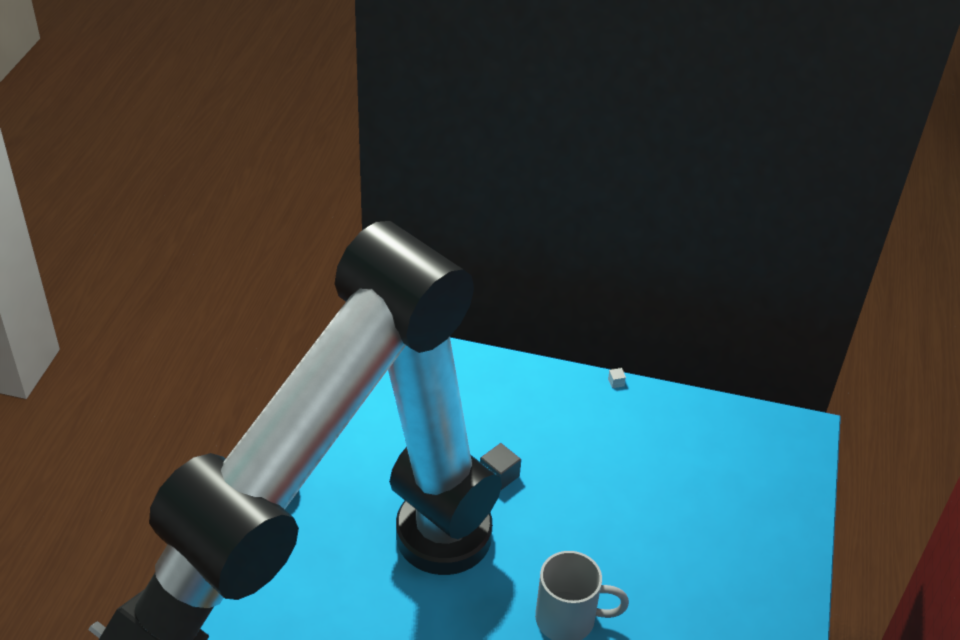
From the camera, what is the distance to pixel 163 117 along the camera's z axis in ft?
12.30

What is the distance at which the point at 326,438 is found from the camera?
1.23m

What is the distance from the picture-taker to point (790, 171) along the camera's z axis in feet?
5.88

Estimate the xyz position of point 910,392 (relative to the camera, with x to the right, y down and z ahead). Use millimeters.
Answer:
(1032, 174, 3081)

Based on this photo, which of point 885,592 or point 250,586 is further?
point 885,592

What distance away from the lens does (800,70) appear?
66.19 inches

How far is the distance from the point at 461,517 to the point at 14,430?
167.4 centimetres

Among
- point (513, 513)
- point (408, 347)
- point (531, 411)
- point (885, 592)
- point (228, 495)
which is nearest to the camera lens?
point (228, 495)

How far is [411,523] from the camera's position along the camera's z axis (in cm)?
164.7

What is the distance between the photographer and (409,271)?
4.082 ft

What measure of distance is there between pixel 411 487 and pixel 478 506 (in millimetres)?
86

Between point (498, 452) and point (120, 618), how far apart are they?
634 millimetres

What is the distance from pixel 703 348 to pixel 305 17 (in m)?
2.52

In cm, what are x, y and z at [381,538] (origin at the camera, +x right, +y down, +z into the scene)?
(-12.8, 28.4, 167.1)

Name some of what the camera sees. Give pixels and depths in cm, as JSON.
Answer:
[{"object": "block", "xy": [616, 378], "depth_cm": 186.5}]

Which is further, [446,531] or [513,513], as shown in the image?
[513,513]

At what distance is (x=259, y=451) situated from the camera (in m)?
1.20

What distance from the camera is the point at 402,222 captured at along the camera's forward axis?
202.7 centimetres
